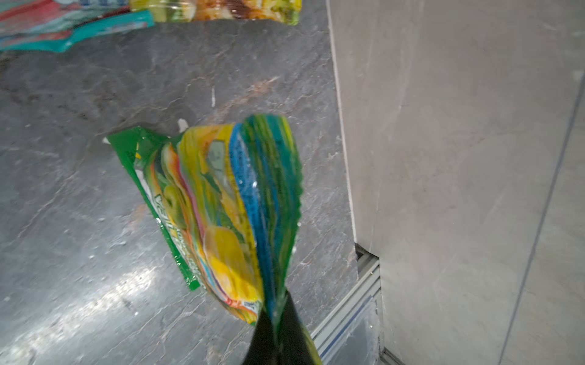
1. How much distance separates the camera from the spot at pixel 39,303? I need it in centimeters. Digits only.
13.3
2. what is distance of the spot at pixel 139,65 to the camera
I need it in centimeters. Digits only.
13.9
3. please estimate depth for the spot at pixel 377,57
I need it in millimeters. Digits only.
261
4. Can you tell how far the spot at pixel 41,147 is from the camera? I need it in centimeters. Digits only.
12.0
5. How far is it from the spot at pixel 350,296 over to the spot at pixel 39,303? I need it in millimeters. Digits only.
383
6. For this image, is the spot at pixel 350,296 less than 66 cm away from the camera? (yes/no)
yes
